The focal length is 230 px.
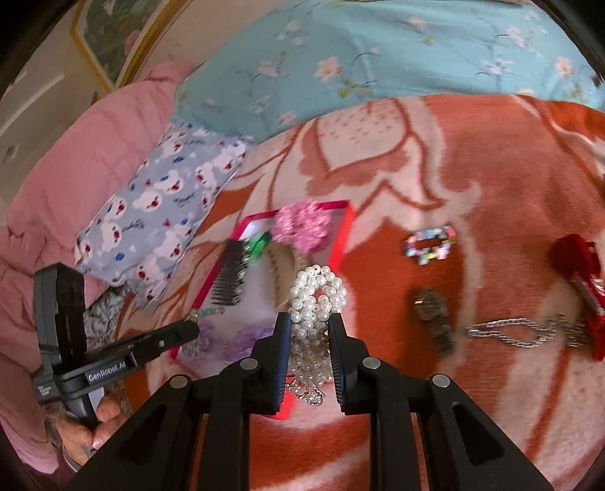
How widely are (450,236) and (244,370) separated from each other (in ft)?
0.88

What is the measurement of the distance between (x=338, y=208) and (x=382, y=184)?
8.5 centimetres

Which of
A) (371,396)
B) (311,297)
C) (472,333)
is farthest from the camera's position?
(472,333)

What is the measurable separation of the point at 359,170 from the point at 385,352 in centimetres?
30.3

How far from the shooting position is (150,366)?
1.114ft

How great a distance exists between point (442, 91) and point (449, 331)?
0.46m

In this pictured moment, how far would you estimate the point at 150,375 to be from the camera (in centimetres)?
32.7

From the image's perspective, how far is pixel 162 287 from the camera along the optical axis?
47.4 cm

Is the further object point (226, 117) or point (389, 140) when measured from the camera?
point (226, 117)

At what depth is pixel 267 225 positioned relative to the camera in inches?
15.87

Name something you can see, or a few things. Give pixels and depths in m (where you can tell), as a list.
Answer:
- pastel bead bracelet [429, 246]
- blue floral quilt [378, 60]
- silver chain [518, 334]
- white pearl bracelet [317, 298]
- wristwatch [433, 314]: 0.202 m
- red bow clip [582, 280]

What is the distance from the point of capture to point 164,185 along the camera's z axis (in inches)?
18.60

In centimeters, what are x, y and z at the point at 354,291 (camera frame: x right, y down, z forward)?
(5.4, 3.8, 26.0)

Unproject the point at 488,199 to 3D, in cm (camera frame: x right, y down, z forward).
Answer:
(24.0, -7.8, 23.2)

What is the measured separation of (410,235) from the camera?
278 millimetres

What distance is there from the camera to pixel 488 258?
0.20m

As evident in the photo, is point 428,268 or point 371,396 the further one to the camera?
point 428,268

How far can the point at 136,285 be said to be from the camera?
44.5 cm
